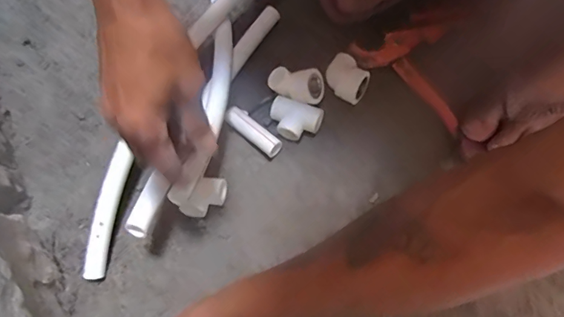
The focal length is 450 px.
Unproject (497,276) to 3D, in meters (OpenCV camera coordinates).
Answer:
(0.112, 0.061, 0.236)

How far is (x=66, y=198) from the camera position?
1.639 ft

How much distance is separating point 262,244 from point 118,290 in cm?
15.6

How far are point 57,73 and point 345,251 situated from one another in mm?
448

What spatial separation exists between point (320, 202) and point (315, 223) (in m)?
0.023

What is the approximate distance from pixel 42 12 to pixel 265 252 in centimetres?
43.6

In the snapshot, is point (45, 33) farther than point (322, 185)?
Yes

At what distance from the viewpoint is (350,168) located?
0.497 metres

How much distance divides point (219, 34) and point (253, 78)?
6.4cm

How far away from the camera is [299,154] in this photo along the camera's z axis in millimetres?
501

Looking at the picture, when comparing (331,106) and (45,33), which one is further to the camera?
(45,33)

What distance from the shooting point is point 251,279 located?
1.166ft

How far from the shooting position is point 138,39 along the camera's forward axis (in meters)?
0.279

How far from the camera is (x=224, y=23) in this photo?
524 millimetres

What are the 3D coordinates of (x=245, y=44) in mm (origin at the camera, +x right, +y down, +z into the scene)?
(-44, -138, 546)

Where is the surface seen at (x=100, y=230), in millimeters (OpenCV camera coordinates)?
(-184, 73, 457)

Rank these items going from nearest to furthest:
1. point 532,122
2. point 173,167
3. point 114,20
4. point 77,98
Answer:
point 114,20 < point 173,167 < point 532,122 < point 77,98

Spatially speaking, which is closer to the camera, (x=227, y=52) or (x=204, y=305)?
(x=204, y=305)

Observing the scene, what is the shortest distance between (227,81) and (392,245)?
288mm

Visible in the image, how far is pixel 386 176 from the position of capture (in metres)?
0.491

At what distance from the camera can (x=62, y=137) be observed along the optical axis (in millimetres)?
525

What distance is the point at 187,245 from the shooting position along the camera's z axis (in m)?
0.472

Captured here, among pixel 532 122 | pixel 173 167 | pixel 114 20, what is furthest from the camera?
pixel 532 122
